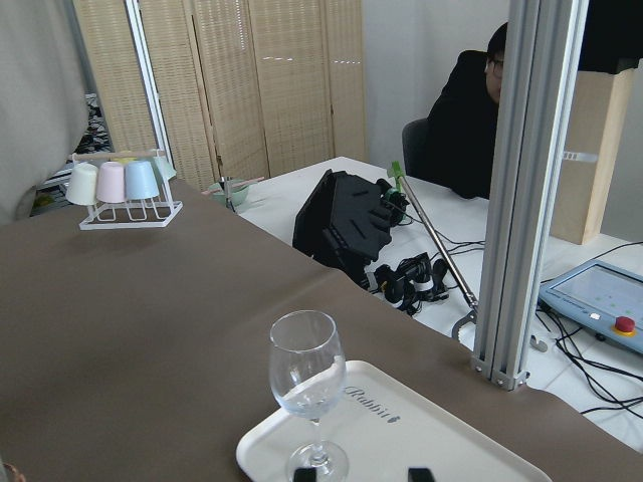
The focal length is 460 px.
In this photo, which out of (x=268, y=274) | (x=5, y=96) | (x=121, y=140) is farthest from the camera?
(x=121, y=140)

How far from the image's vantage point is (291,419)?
1.948ft

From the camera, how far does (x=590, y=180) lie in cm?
104.8

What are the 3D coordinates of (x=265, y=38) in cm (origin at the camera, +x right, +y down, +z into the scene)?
(-26.0, -91.8, 212.0)

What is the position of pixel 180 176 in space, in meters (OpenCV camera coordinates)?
(-0.595, -0.265, 1.943)

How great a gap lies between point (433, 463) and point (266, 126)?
1964 mm

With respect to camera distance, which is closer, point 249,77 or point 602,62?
point 602,62

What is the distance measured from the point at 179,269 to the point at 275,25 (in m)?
1.57

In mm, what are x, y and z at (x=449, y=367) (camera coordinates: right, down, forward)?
(177, 178, 649)

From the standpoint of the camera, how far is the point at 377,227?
3.456 ft

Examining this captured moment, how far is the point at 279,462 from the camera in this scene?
53.9 cm

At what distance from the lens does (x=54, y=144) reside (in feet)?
5.77

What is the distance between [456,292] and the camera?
97.8 centimetres

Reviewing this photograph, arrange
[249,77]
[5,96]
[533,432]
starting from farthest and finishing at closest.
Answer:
1. [249,77]
2. [5,96]
3. [533,432]

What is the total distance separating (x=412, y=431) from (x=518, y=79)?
1.353 ft

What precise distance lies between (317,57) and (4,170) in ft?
4.78

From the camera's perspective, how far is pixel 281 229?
130.3cm

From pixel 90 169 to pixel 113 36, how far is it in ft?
2.78

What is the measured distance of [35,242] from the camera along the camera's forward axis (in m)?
1.13

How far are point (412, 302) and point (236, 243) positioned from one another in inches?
16.08

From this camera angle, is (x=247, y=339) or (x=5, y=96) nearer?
(x=247, y=339)

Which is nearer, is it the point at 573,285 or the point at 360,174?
the point at 573,285

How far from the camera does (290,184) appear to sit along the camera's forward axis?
5.323ft
